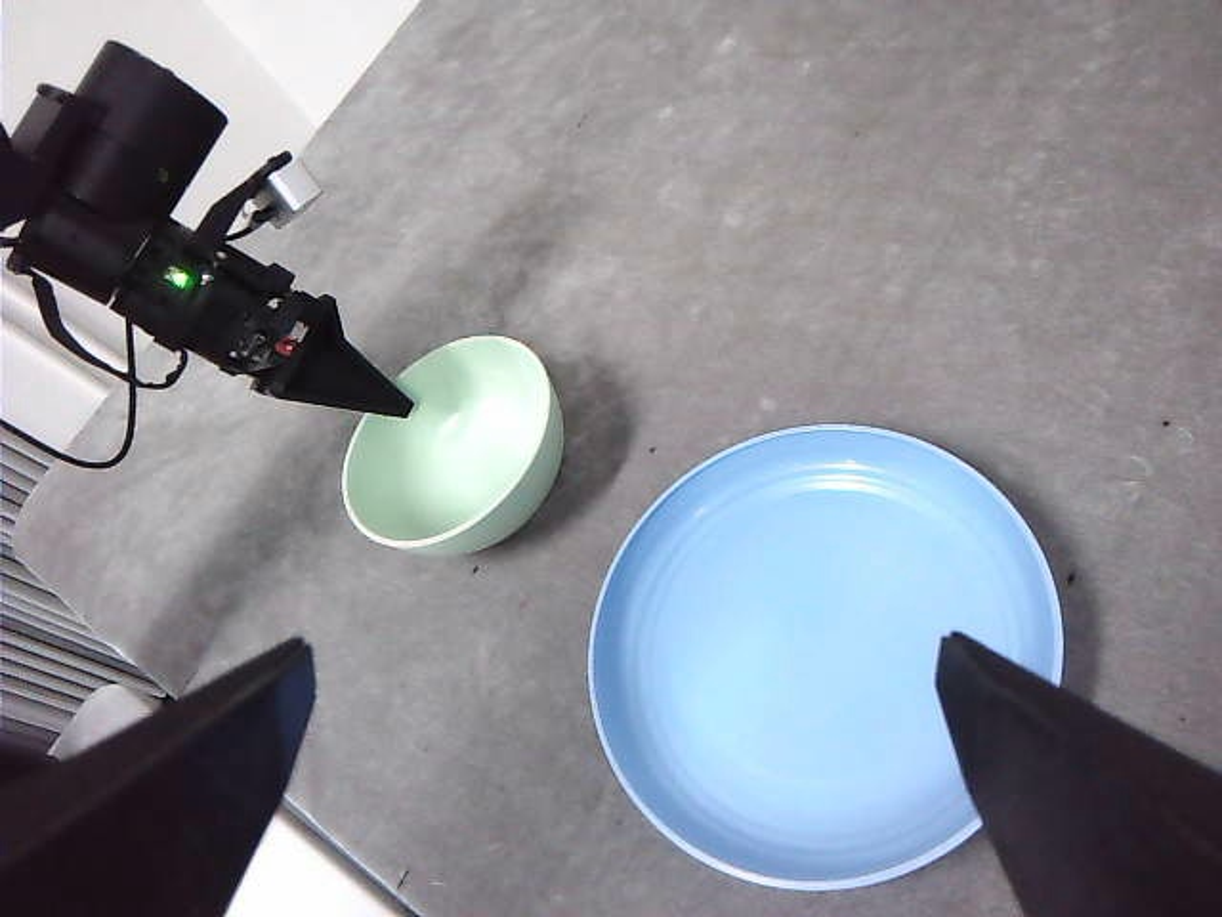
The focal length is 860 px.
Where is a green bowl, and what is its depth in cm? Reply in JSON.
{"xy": [461, 449], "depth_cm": 52.9}
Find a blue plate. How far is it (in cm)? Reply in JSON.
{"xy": [821, 652], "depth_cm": 37.4}
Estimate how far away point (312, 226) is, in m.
0.76
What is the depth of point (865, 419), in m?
0.43
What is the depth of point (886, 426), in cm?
42.1
